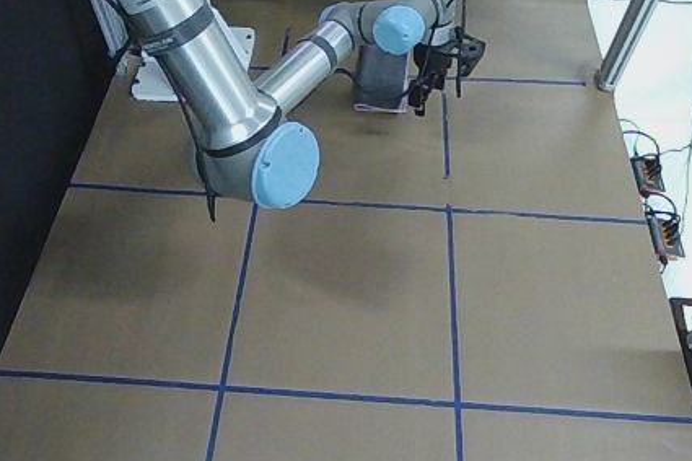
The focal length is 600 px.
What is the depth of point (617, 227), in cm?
121.5
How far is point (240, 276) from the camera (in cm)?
114.8
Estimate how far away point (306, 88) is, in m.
1.016
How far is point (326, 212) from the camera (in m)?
1.233
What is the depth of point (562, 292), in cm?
112.7
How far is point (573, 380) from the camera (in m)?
1.030
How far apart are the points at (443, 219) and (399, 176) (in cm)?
13.8
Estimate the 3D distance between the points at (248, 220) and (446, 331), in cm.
44.9
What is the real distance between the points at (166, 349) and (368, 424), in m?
0.375
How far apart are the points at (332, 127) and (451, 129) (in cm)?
27.0
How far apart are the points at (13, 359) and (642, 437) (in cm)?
106.7
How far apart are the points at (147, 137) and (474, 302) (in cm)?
79.4
